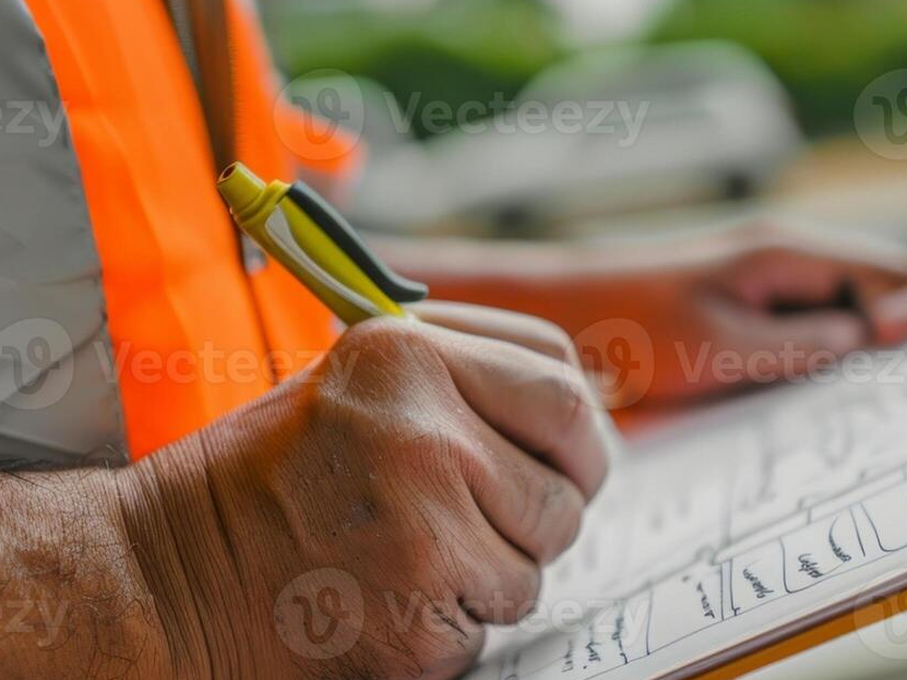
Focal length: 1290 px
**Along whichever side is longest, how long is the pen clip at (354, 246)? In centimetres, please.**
about 4.0 centimetres

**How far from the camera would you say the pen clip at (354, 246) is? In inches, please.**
about 11.8 inches

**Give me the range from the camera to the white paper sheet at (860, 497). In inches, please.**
about 11.6 inches

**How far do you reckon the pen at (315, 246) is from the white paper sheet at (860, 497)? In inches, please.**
about 5.4 inches

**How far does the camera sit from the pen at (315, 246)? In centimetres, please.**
about 29.5 centimetres

